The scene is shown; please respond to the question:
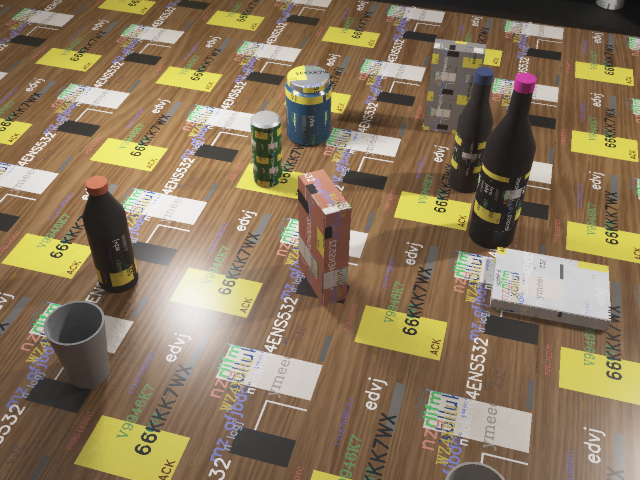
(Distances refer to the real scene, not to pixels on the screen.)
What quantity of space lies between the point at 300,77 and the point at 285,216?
0.910 feet

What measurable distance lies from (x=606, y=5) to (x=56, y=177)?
1387mm

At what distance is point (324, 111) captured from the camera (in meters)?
1.421

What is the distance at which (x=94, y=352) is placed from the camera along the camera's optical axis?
38.83 inches

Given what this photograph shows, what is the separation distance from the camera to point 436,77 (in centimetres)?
143.0

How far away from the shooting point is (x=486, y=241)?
4.089ft

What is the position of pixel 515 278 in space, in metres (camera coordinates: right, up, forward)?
(0.304, -0.060, 1.172)

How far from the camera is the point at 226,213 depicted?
131.2 cm

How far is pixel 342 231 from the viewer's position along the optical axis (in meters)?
1.066

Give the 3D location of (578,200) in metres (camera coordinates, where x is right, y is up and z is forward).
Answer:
(0.465, 0.071, 1.353)

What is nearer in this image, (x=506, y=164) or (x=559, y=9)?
(x=506, y=164)

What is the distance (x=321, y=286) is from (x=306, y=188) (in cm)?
15.6

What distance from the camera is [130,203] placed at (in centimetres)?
132.9

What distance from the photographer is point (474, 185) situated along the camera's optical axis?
53.33 inches

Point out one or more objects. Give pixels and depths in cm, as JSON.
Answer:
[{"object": "box", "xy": [451, 82], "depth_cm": 143.0}, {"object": "can", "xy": [266, 148], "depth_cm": 130.6}]

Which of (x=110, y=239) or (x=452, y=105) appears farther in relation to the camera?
(x=452, y=105)

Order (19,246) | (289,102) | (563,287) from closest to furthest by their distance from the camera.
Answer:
(563,287) < (19,246) < (289,102)

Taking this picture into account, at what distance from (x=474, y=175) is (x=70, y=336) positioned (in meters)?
0.731
